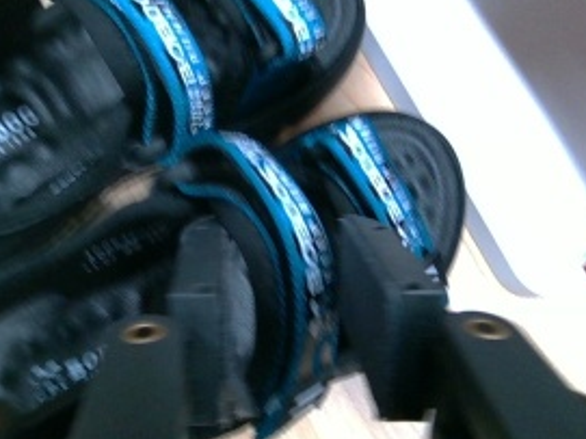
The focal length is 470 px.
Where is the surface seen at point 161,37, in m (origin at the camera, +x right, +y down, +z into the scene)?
(-0.029, -0.040, 0.101)

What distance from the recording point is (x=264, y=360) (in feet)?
0.35

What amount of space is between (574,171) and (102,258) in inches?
8.11

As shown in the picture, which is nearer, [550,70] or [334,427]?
[334,427]

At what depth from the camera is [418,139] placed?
0.15 meters

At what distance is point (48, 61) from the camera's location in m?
0.14

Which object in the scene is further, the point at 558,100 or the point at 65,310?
the point at 558,100

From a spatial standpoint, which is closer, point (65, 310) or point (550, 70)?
point (65, 310)

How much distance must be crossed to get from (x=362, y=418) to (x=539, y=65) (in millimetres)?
178

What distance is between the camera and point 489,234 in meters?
0.21

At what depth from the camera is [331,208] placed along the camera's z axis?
133 millimetres

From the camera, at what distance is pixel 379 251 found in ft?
0.28

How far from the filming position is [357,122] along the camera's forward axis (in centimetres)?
14.1

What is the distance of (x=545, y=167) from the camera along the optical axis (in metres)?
0.22

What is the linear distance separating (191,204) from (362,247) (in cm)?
5.2

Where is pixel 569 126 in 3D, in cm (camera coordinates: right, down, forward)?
(12.5, -4.3, 22.7)

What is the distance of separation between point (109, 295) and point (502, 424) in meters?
0.10

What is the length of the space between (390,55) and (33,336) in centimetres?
17.5

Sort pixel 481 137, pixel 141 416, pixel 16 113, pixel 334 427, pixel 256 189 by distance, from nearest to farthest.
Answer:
pixel 141 416 → pixel 256 189 → pixel 16 113 → pixel 334 427 → pixel 481 137

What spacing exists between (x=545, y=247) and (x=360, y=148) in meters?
0.12

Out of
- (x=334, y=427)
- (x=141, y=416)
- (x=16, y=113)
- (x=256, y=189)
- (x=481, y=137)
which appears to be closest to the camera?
(x=141, y=416)

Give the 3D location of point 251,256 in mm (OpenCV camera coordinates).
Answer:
(-9, 8, 101)

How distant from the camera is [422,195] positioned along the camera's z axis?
5.92 inches
